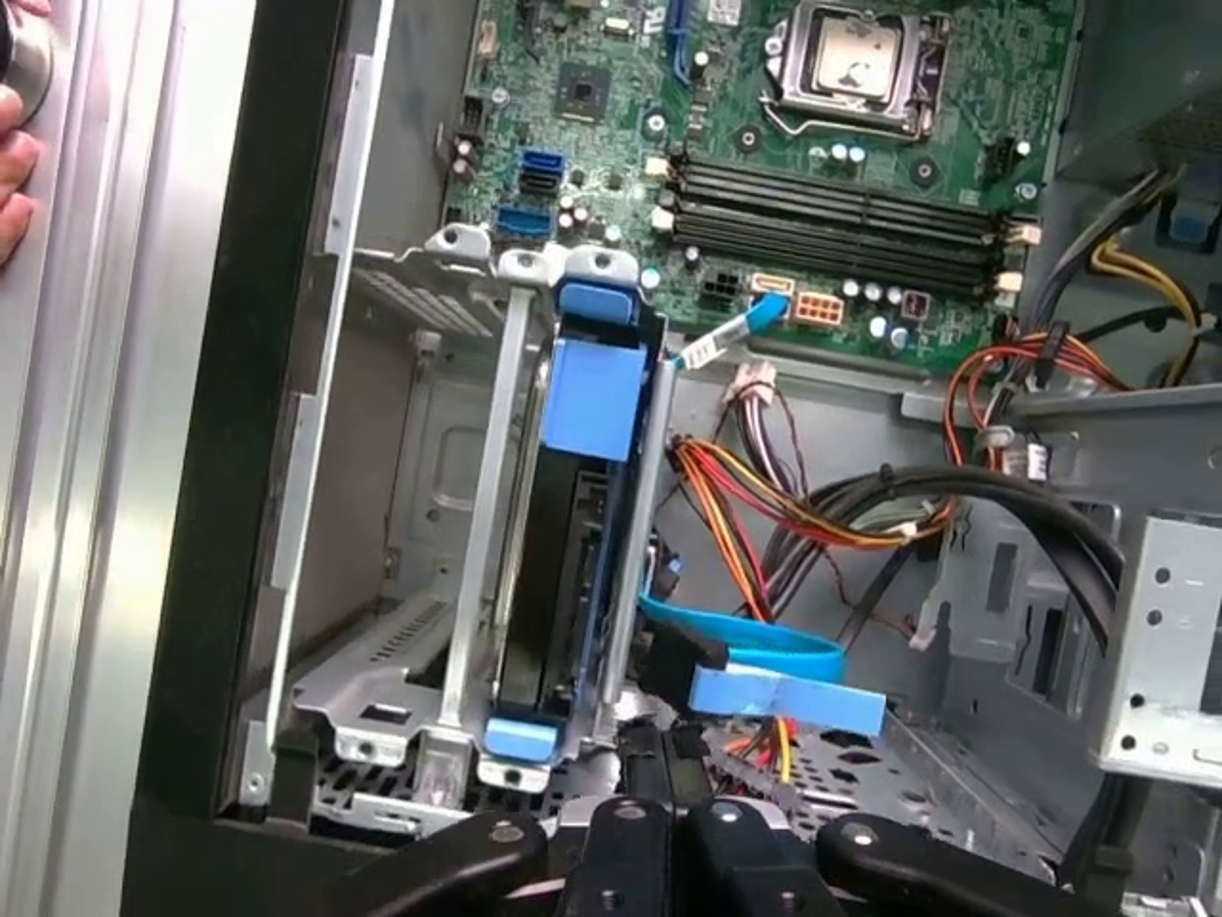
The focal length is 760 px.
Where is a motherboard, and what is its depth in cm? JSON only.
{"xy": [842, 157], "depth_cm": 31.2}
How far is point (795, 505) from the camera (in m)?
0.263
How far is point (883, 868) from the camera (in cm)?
10.1
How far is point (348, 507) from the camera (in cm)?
27.3
